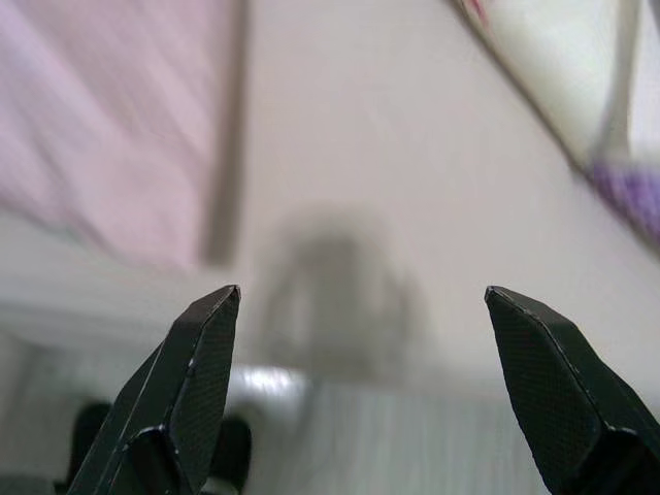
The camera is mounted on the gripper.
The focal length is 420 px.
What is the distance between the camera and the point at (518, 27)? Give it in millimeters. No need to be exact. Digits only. 293
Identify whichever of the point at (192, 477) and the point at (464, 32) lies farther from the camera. point at (464, 32)
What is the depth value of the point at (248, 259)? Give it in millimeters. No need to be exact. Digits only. 260
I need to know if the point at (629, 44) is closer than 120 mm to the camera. No.
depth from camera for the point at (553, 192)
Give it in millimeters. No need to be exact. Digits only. 294
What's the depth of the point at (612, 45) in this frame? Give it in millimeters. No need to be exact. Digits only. 263
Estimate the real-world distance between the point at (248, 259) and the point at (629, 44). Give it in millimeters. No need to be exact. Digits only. 272
